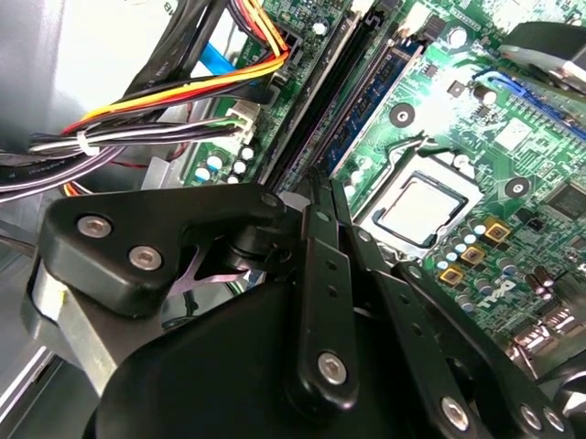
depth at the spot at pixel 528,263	214 mm
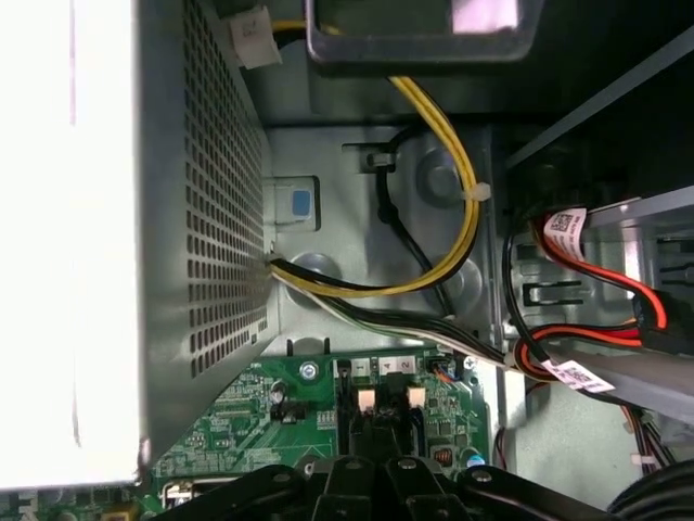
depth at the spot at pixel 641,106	117 mm
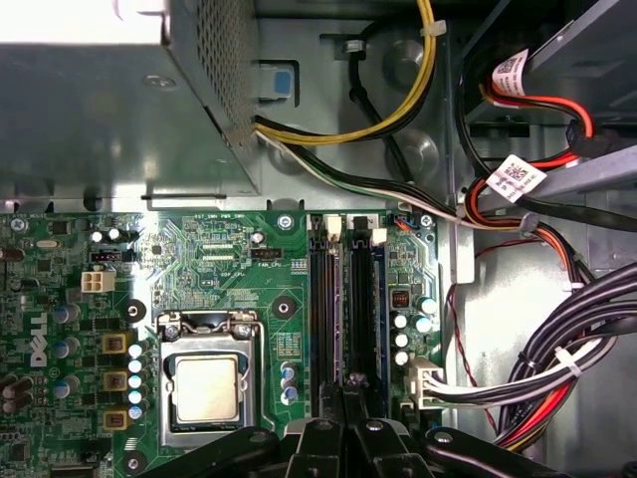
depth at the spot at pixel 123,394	192 mm
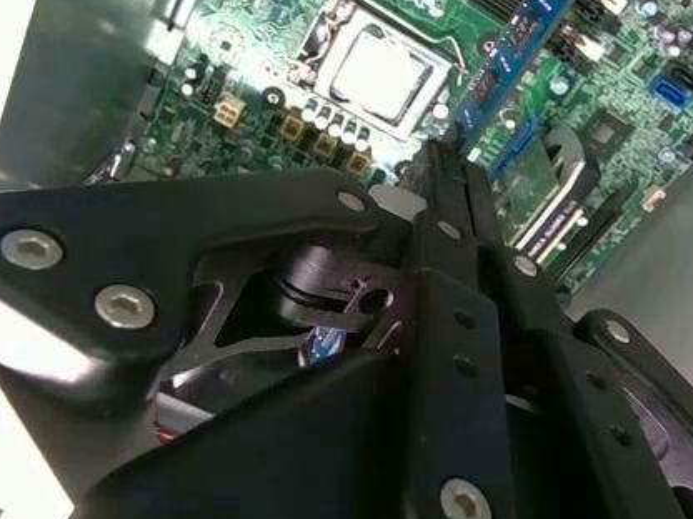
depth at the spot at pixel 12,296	70 mm
